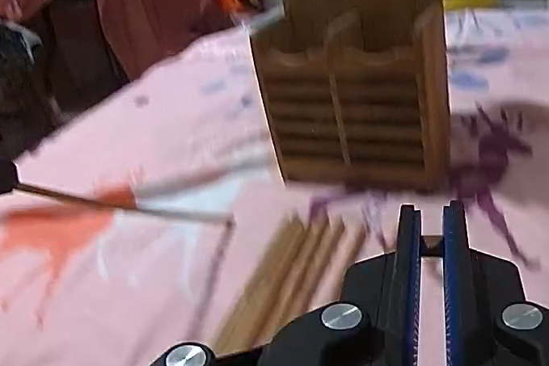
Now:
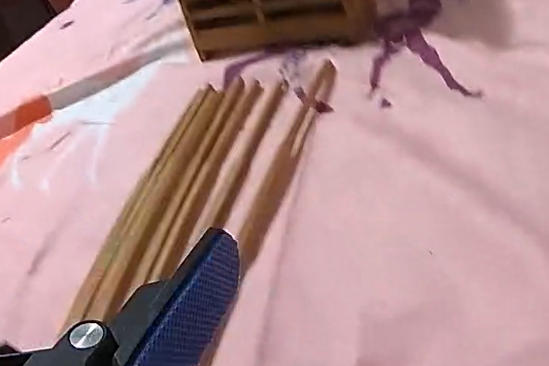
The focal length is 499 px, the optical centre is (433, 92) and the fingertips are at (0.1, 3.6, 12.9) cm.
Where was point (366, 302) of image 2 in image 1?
out of view
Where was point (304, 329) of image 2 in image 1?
out of view
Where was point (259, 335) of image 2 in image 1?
out of view
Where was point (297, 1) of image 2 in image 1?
[382, 150]
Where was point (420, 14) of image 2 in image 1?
[490, 170]
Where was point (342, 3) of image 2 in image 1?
[422, 159]
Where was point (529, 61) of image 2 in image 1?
out of view
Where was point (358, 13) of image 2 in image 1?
[435, 165]
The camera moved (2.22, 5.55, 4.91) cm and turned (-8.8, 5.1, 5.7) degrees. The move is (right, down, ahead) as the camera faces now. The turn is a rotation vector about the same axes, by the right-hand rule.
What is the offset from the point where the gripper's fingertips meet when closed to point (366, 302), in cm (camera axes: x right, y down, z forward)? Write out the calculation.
Match in image 1: out of view, so can't triangulate
Depth by eye ≈ 16.9 cm
Right of the camera ≈ -2.4 cm
Down from the camera ≈ 7.6 cm
Offset = (right, down, depth) - fingertips = (-2.4, 7.6, 16.9) - (0.1, 3.6, 12.9) = (-2.5, 4.0, 4.0) cm
Between the fingers? no
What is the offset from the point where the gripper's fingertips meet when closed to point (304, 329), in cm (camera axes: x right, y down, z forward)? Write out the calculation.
Match in image 1: out of view, so can't triangulate
Depth by eye ≈ 16.1 cm
Right of the camera ≈ -4.6 cm
Down from the camera ≈ 8.5 cm
Offset = (right, down, depth) - fingertips = (-4.6, 8.5, 16.1) - (0.1, 3.6, 12.9) = (-4.7, 4.9, 3.2) cm
Between the fingers? no
